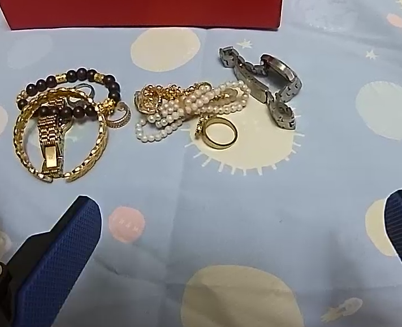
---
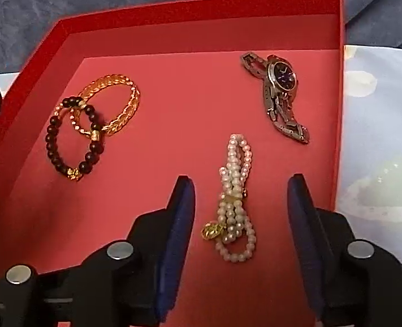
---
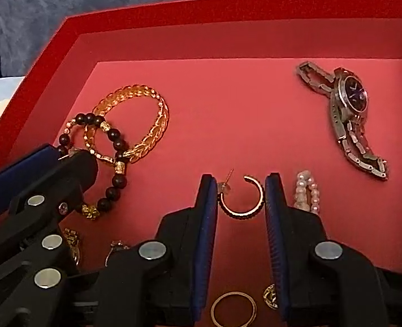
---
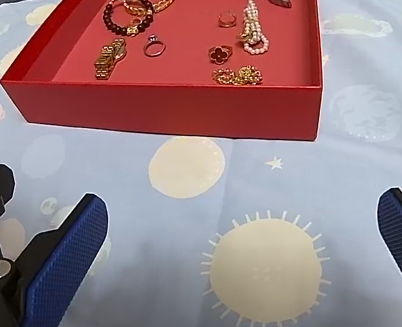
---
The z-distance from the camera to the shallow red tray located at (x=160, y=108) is 22.1 cm.
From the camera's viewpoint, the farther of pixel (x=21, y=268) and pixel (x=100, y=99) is pixel (x=100, y=99).
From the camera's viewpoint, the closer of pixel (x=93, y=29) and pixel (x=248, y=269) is pixel (x=248, y=269).
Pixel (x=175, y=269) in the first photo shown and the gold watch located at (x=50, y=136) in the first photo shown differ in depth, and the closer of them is pixel (x=175, y=269) in the first photo shown.
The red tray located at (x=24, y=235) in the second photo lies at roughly 22.9 cm from the camera.
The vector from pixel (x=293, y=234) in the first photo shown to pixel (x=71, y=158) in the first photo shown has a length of 13.0 cm.
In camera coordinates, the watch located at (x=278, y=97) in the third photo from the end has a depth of 20.3 cm.
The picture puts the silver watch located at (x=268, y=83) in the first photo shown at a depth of 21.5 cm.
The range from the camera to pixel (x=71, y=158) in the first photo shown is 19.7 cm.
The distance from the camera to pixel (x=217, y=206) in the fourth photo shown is 21.1 cm.
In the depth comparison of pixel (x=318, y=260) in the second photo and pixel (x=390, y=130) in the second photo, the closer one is pixel (x=318, y=260) in the second photo.
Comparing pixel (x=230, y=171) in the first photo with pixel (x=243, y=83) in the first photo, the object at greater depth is pixel (x=243, y=83) in the first photo.
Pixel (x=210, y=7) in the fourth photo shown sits 32.8 cm from the camera.
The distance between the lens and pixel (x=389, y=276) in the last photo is 16.6 cm.
